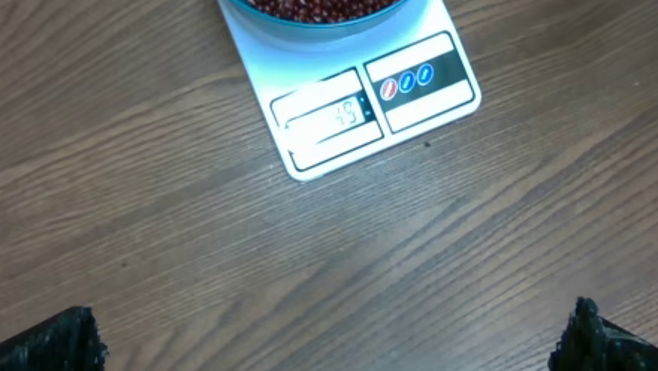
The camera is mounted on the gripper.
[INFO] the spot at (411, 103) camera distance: 0.351 meters
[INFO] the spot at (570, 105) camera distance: 0.365 meters
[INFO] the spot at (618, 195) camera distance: 0.359 meters
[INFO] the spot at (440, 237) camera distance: 0.359 meters
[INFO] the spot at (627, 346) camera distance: 0.079 meters
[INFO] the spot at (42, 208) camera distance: 0.367 meters
